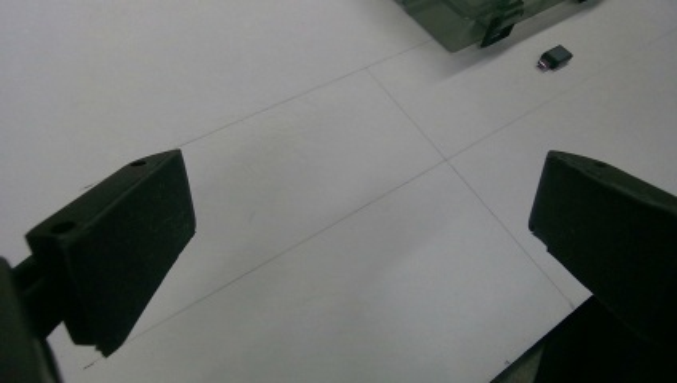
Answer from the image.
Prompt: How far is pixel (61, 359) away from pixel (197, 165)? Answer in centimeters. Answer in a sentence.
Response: Taking depth into account, pixel (61, 359) and pixel (197, 165) are 11.5 cm apart.

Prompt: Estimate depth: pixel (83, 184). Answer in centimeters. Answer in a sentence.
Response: The distance between the lens and pixel (83, 184) is 19.9 cm.

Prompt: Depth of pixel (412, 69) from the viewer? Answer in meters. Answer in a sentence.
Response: Looking through the camera, pixel (412, 69) is about 0.258 m away.

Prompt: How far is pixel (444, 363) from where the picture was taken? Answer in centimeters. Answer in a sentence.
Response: Pixel (444, 363) is at a depth of 16.9 cm.

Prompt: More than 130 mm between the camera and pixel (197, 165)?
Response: Yes.

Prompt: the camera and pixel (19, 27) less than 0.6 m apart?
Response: Yes.

